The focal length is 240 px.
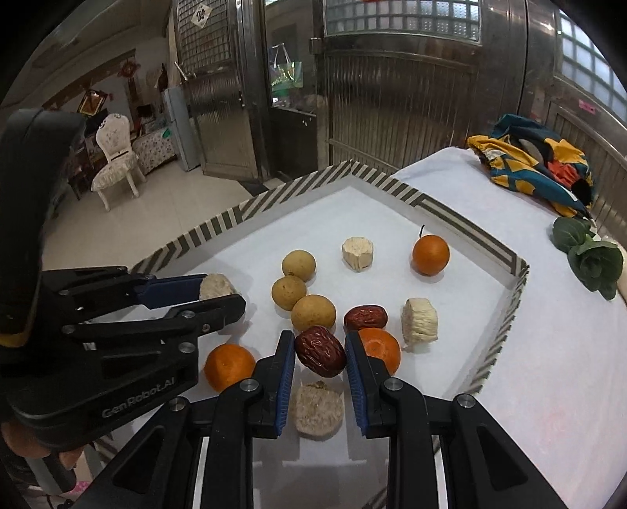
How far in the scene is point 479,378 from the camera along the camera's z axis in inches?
4.14

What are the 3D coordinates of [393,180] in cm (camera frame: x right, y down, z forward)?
(8.1, -10.2, 22.8)

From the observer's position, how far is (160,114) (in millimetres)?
2973

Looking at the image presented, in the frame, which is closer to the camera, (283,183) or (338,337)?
(338,337)

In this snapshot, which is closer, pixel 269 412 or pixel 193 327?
pixel 269 412

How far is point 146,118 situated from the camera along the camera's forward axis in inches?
118.24

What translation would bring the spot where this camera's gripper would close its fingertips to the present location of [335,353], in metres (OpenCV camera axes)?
(0.008, -0.001, -0.021)

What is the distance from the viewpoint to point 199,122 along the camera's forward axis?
1662 millimetres

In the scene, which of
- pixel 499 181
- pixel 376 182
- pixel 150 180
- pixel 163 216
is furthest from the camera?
pixel 150 180

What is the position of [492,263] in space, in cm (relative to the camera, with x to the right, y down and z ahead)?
(16.3, -1.4, 17.9)

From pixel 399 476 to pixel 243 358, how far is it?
4.13 inches

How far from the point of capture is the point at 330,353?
10.8 centimetres

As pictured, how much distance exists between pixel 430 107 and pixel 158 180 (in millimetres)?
2825

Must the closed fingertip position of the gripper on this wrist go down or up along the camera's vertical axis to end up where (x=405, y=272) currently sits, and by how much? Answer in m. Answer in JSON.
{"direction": "up", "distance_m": 0.041}

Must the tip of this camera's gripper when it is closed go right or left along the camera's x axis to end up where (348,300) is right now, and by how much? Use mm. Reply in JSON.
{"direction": "right", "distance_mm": 24}

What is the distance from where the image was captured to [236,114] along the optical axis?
143.3 centimetres

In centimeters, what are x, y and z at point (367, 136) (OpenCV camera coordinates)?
(19.9, -54.1, 79.2)

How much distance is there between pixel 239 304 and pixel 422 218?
19.0cm

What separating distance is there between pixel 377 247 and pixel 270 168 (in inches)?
72.84

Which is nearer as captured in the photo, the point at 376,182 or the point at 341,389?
the point at 341,389

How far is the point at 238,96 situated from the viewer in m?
1.299

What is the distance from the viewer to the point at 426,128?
1.889ft

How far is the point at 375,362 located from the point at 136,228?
2.221 meters

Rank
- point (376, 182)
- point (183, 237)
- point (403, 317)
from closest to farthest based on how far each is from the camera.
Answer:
point (403, 317)
point (183, 237)
point (376, 182)

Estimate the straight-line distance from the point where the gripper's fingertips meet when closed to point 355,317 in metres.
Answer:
0.034

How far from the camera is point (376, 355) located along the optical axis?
0.121 metres

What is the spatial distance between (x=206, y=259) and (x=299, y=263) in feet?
0.309
